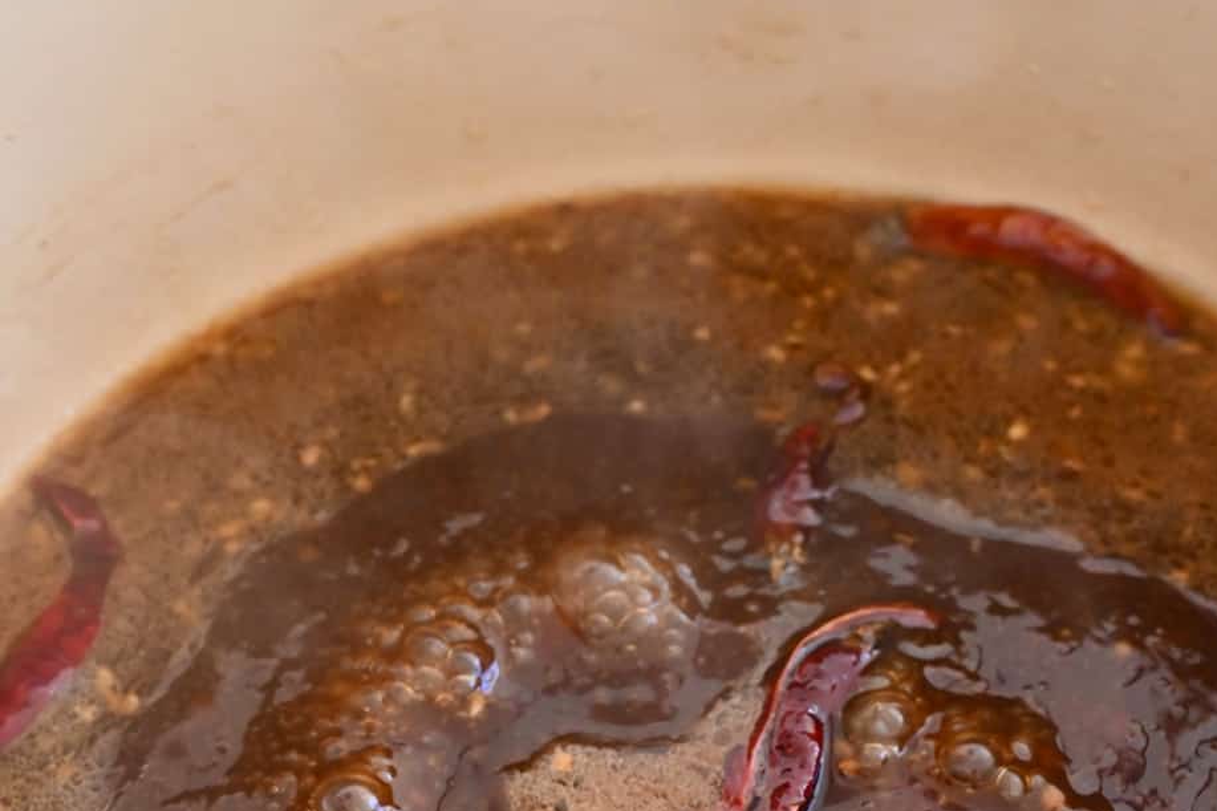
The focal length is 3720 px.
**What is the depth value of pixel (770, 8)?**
about 63.8 centimeters

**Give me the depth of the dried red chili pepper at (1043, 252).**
about 63.6 centimeters

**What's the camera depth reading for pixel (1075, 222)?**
about 64.3 centimeters

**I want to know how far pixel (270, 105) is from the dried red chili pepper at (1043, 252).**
about 13.3 centimeters

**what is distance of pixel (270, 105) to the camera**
about 62.3 centimeters

